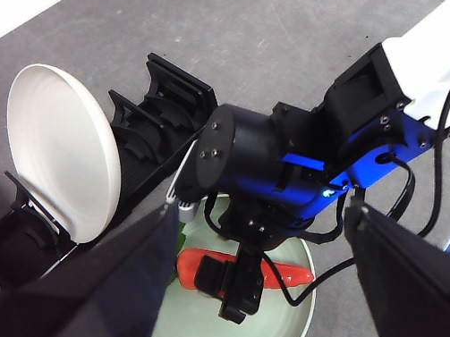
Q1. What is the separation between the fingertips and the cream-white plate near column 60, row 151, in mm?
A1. 424 mm.

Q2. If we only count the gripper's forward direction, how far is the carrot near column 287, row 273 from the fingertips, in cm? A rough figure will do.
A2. 22 cm.

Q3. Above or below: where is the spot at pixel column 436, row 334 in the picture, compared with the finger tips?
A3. Below.

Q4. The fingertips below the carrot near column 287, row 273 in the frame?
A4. No.

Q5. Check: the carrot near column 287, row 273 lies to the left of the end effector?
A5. No.

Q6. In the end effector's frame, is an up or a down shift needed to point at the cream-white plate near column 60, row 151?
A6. Down.

